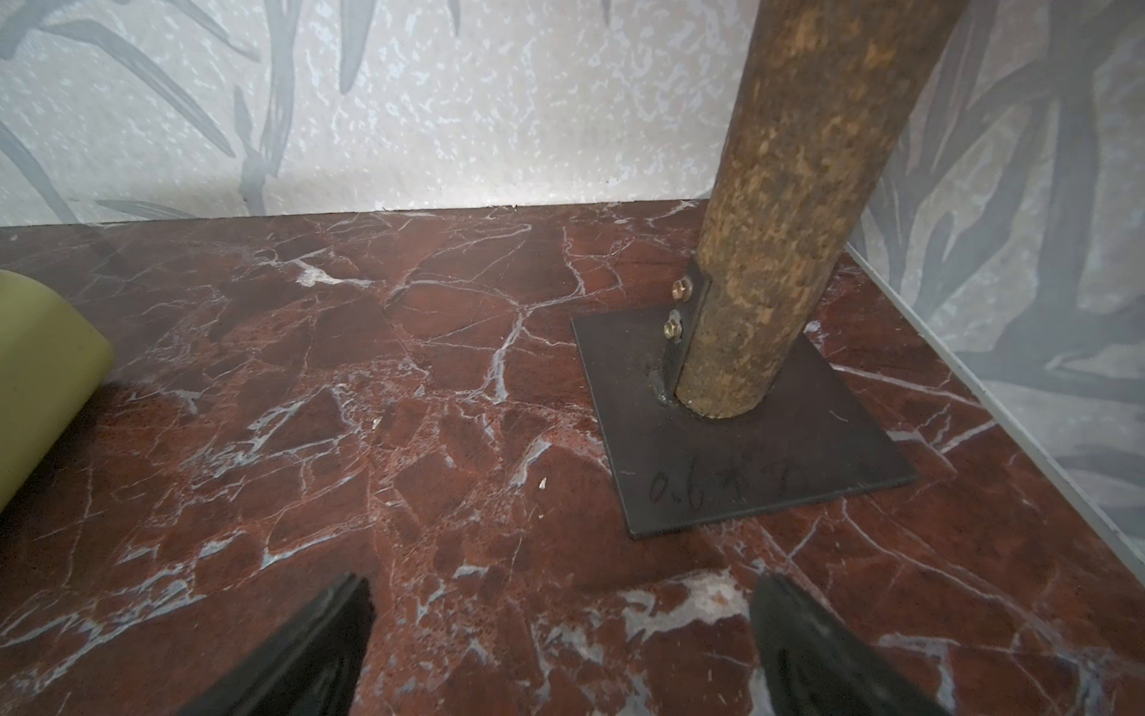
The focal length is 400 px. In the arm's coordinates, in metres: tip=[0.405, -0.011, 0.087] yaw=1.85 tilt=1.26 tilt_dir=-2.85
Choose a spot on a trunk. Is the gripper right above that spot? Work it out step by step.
Trunk: at (793, 216)
Where the gripper would land: (571, 669)
Gap right in the image ≈ 0.081 m
Gap up in the image ≈ 0.098 m
Image right, in the arm's axes = (cos(yaw), sin(yaw)) = (cos(1.85), sin(1.85)) = (-0.276, 0.961)
Image up, in the arm's axes = (-sin(yaw), cos(yaw)) = (-0.961, -0.276)
Move = gap right × image right + gap up × image up = 0.081 × (-0.276, 0.961) + 0.098 × (-0.961, -0.276) = (-0.117, 0.051) m
New position = tip + move = (0.405, -0.011) + (-0.117, 0.051) = (0.288, 0.040) m
Length of the move = √((-0.117)² + 0.051²) = 0.128 m
Lined up (within 0.02 m)? 0.128 ≥ 0.02, so no
